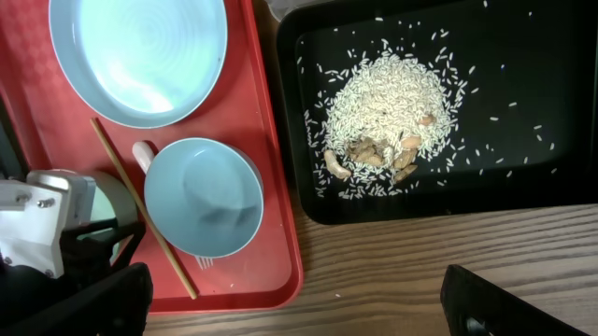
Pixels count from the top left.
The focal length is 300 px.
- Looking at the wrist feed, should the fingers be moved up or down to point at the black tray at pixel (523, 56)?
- up
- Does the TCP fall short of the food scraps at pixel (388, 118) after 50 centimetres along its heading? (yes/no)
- no
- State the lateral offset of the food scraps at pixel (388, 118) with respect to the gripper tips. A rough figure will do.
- right 8 centimetres
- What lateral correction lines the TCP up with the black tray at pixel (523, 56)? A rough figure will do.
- right 19 centimetres
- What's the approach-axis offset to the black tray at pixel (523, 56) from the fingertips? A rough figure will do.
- 20 centimetres
